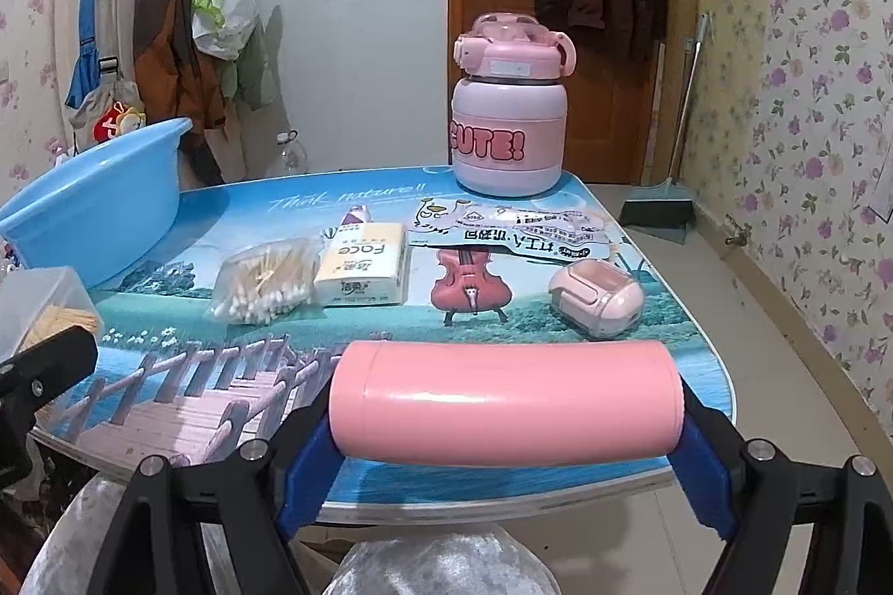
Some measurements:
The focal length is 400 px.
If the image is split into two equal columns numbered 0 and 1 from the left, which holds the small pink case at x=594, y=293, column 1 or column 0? column 1
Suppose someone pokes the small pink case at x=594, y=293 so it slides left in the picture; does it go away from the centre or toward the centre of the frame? toward the centre
